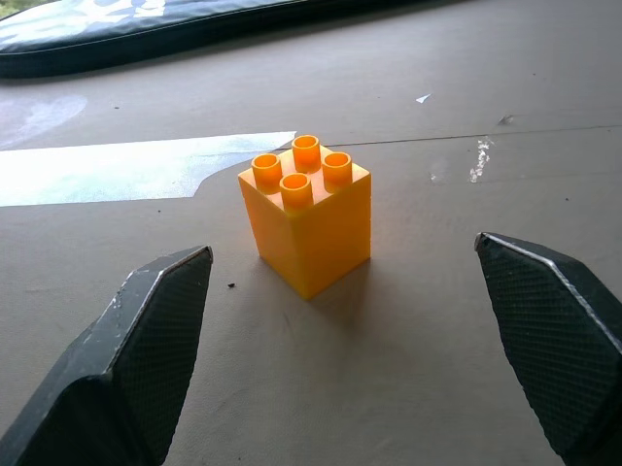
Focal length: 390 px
[INFO] the spot at pixel column 357, row 315 distance from viewpoint (cm): 14.7
[INFO] distance between the spot at pixel column 462, row 154 and the spot at pixel column 303, row 337 (cm): 13.8
[INFO] additional distance the spot at pixel column 28, row 26 beyond the spot at pixel column 303, row 337 (cm): 27.6
